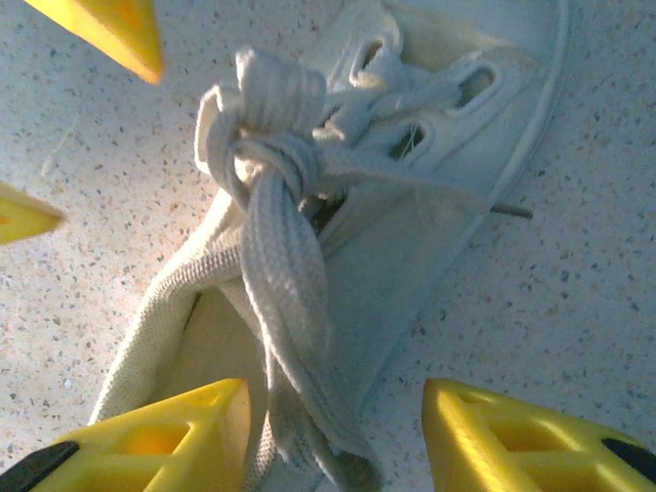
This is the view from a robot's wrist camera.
- lens-to-point at (571, 292) distance: 6 in
- nearer of the point at (121, 166) and the point at (387, 442): the point at (387, 442)
- depth at the point at (40, 426): 7 in
- the point at (524, 371) depth: 6 in
- the point at (161, 413) z distance from camera: 3 in
- camera depth of the point at (98, 257): 8 in
- 3D dist the point at (571, 292) to the point at (40, 426): 9 in
